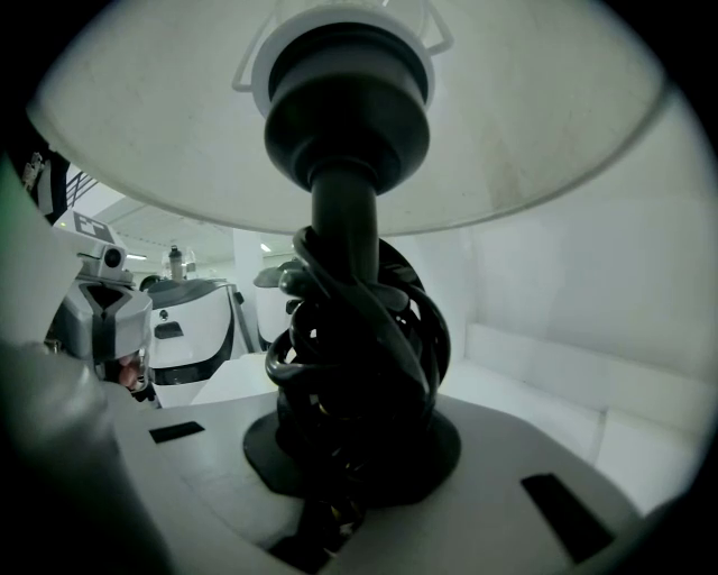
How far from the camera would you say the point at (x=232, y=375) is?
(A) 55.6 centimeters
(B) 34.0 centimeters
B
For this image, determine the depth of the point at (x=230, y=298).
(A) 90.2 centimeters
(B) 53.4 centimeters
A
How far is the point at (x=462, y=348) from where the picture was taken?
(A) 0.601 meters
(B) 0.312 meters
B
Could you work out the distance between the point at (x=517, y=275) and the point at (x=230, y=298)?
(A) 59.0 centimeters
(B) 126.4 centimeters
B
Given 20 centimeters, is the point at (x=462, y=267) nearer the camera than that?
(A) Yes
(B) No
B
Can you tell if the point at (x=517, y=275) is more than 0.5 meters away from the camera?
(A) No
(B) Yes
A
